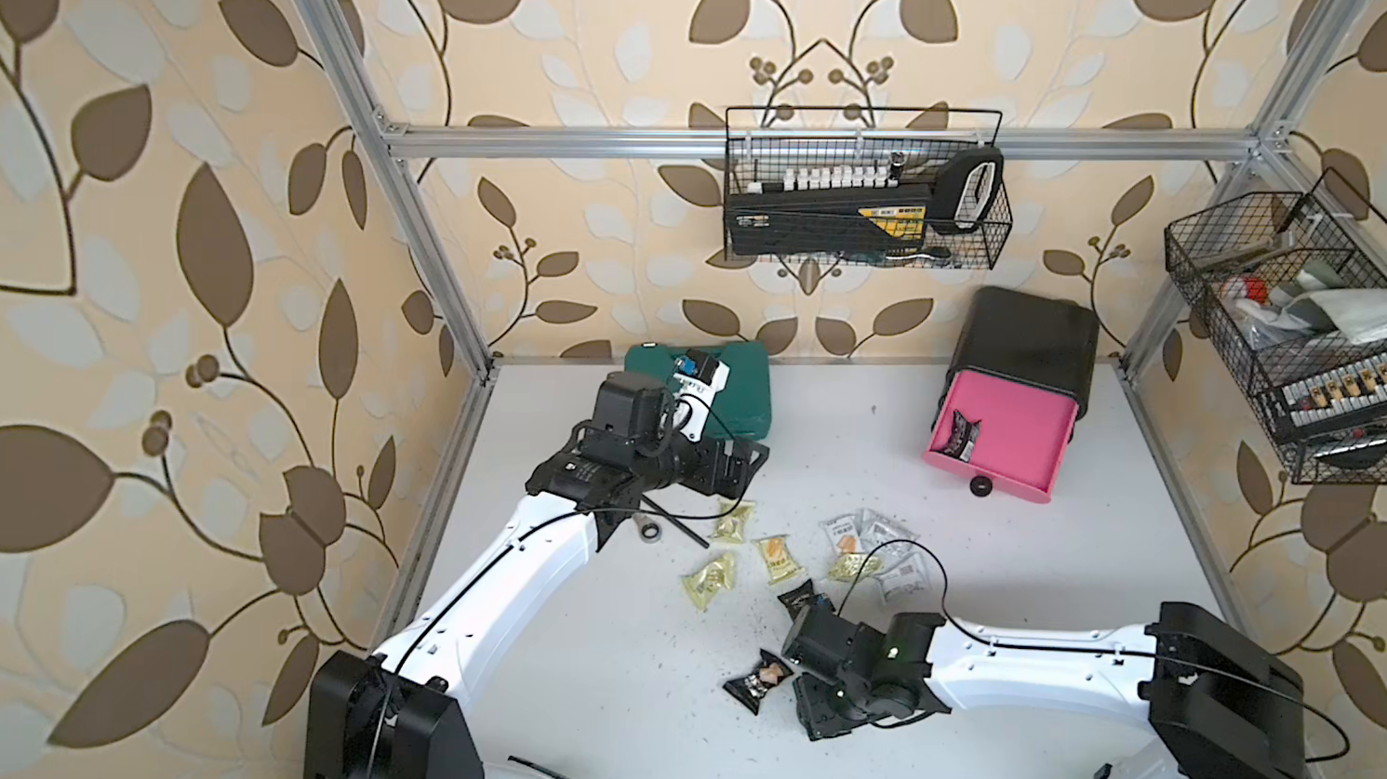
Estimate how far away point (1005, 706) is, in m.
0.55
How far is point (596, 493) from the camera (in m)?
0.58
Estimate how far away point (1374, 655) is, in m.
0.78
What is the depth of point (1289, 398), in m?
0.73
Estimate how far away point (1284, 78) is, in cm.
86.8
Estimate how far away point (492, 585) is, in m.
0.49
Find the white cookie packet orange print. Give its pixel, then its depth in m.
(844, 531), 0.993 m
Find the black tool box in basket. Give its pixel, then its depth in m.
(808, 211), 0.834 m
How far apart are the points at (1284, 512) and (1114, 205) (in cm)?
49.0
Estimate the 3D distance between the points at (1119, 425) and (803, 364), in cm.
54.9
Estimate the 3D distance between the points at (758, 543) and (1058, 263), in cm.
65.8
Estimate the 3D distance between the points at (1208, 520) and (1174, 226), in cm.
48.8
